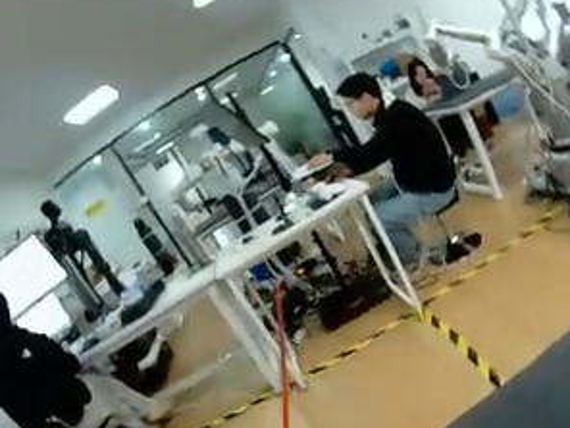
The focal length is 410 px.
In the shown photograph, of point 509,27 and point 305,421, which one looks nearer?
point 305,421

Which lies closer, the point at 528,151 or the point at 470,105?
the point at 470,105

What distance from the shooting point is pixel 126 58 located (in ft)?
12.132

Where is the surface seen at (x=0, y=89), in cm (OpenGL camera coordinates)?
(-214.6, 106.8, -247.4)

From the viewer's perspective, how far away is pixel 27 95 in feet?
9.596

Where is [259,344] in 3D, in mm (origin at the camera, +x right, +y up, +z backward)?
(-136, -667, -2021)

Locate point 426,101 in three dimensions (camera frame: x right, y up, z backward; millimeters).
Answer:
(1194, 1005, -3269)

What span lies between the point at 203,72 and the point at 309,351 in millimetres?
4890

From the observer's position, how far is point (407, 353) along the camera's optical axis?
5.773 feet

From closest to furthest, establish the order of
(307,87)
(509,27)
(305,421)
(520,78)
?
(305,421)
(520,78)
(509,27)
(307,87)

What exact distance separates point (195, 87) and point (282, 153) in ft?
13.617

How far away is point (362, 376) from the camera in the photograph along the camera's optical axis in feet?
5.806

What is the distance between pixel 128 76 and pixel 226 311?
3461 millimetres

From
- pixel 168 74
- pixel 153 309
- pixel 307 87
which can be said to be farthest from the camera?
pixel 307 87

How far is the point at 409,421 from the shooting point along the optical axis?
1.362 meters

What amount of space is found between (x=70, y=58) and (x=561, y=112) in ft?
11.882

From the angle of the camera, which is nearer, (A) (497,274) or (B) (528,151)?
(A) (497,274)

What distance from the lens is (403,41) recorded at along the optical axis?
14.023ft

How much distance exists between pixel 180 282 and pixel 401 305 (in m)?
1.217

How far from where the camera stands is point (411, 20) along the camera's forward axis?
4.282 metres

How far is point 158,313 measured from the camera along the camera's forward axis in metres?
1.797

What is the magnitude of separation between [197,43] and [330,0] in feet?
5.322

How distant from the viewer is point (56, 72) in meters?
2.946
